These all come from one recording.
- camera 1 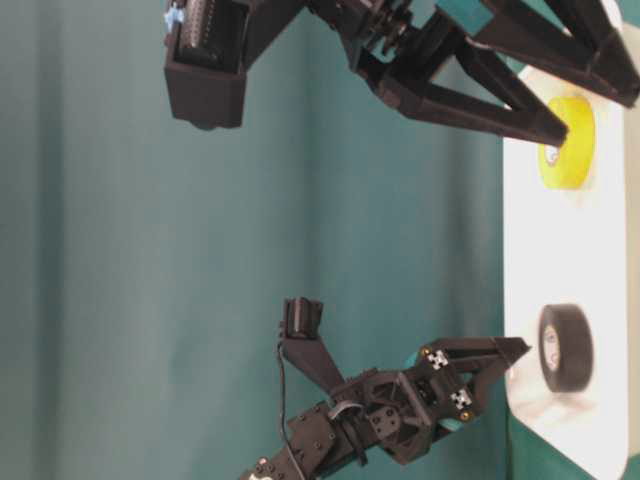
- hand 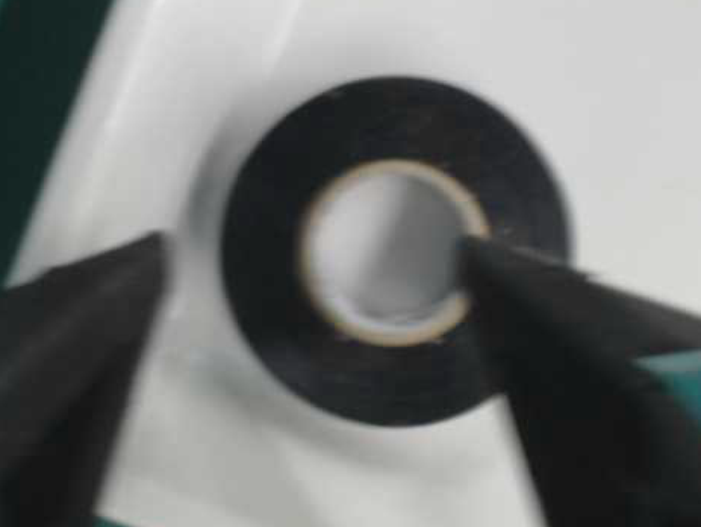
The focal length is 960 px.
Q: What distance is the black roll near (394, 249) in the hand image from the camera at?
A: The camera is 20 cm from the black roll near (394, 249) in the hand image.
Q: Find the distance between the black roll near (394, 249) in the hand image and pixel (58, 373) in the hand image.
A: ~9 cm
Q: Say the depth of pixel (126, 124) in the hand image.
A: It's about 18 cm away.
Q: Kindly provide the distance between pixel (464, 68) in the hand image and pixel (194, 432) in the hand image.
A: It's about 10 cm.
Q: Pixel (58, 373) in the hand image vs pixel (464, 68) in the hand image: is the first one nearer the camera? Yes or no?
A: Yes
